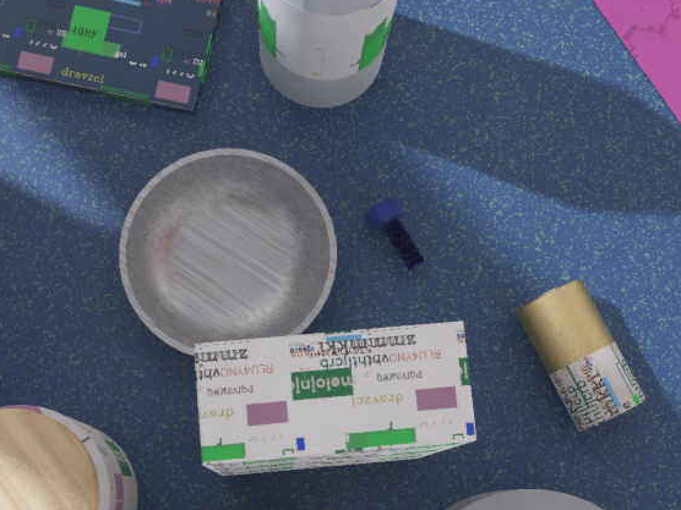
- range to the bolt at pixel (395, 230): 0.572 m
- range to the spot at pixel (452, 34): 0.606 m
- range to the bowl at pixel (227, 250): 0.574 m
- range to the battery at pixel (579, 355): 0.545 m
